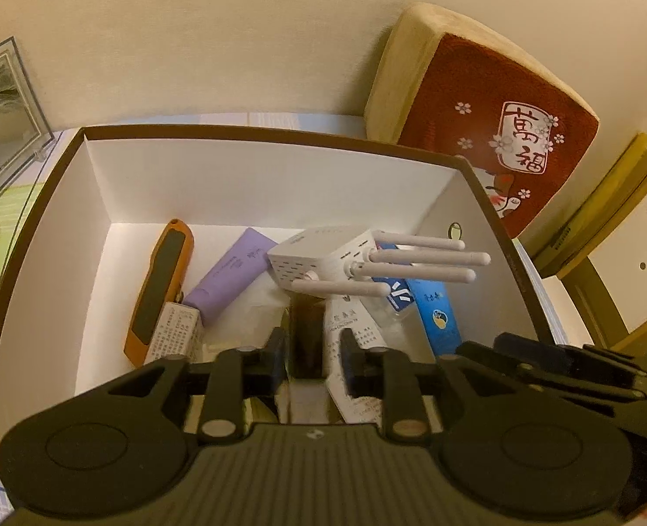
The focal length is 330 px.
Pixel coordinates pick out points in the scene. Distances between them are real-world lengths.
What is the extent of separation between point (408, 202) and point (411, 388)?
0.263m

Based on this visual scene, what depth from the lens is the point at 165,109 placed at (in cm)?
39.2

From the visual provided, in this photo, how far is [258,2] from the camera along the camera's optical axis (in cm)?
30.7

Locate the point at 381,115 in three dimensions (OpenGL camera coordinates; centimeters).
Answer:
(7.1, 17.7, -36.1)

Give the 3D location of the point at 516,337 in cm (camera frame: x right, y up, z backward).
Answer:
(12.8, -5.0, -18.4)

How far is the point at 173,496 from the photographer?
39 millimetres

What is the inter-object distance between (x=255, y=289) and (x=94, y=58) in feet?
1.231

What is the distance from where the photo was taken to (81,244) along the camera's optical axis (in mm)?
214

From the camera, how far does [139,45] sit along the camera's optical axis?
29.7 centimetres

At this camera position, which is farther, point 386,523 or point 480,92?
point 480,92

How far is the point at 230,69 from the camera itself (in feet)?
1.242

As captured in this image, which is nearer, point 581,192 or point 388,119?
point 388,119

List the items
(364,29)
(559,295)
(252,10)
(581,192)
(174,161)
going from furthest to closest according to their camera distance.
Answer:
1. (581,192)
2. (559,295)
3. (364,29)
4. (252,10)
5. (174,161)

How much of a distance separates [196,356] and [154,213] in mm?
149

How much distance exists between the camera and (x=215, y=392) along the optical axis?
7.5 cm

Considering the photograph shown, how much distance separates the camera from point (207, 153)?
0.234 m

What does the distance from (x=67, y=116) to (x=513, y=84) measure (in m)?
0.562

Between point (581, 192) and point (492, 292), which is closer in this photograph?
point (492, 292)

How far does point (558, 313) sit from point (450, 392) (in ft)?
3.378

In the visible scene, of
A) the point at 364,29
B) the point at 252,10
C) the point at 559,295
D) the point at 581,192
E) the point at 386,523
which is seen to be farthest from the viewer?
the point at 581,192

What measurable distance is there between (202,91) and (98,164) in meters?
0.237

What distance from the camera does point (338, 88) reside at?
45.2 cm

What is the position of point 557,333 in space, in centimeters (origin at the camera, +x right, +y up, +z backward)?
(31.2, -9.5, -34.3)
